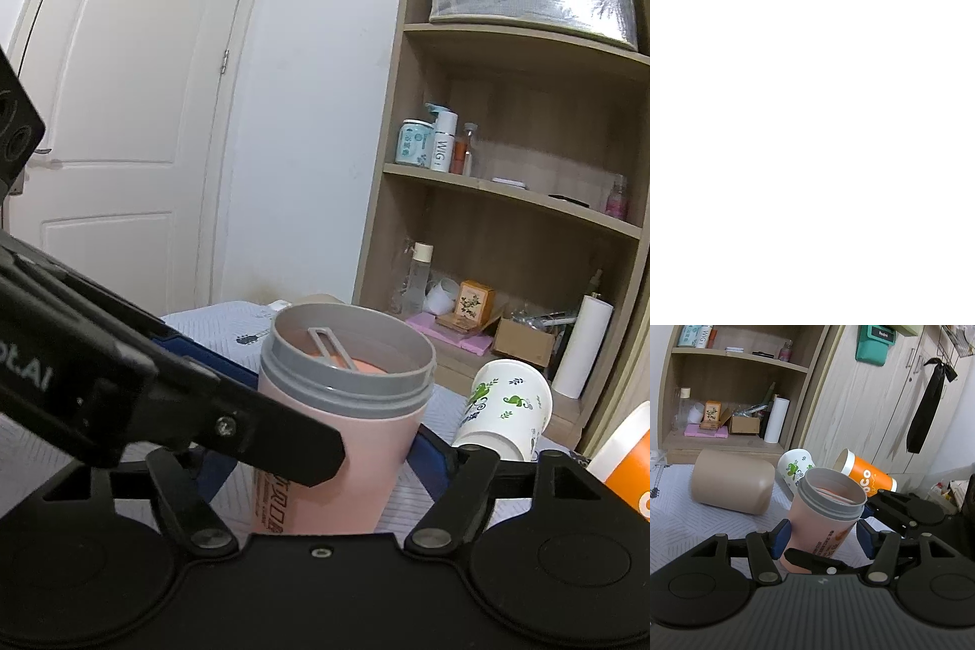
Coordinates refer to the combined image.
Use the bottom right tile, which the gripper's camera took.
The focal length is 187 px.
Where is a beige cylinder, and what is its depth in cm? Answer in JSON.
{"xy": [732, 481], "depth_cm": 20.9}
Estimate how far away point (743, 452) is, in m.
0.582
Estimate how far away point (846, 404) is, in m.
0.628
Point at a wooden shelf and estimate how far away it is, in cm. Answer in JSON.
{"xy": [732, 400], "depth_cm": 71.7}
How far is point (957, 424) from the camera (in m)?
1.092
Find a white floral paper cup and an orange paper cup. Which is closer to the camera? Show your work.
White floral paper cup: pixel (794, 470), depth ≈ 30.2 cm
Orange paper cup: pixel (865, 474), depth ≈ 36.9 cm
Comparison: 30.2 < 36.9
Answer: white floral paper cup
